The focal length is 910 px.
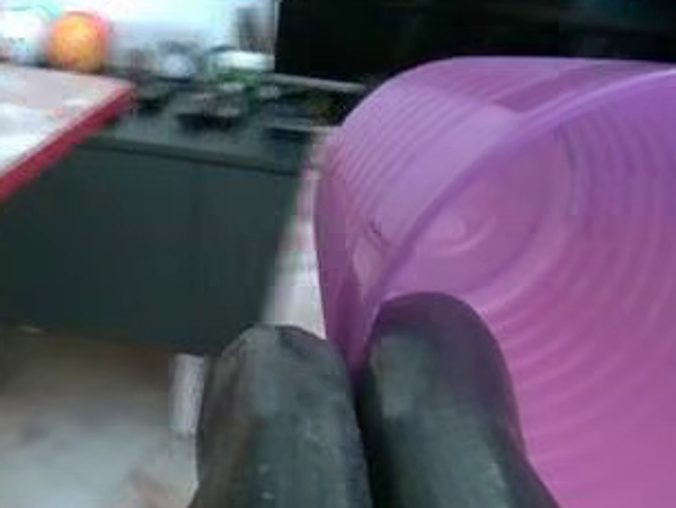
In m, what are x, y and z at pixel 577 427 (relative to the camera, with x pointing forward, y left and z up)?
(0.153, -0.040, -0.030)

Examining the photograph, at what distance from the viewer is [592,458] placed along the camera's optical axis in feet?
0.48

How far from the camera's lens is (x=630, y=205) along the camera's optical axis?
0.525 ft

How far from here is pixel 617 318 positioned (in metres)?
0.16

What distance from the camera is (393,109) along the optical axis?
141mm

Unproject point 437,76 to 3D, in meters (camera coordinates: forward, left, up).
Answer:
(0.146, -0.016, 0.028)

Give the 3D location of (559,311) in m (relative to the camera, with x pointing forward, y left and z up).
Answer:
(0.171, -0.041, -0.011)

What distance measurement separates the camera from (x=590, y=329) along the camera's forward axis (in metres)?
0.16

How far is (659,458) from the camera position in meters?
0.14

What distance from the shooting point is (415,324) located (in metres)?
0.10

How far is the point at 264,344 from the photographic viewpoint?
92mm

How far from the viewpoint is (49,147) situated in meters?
0.75
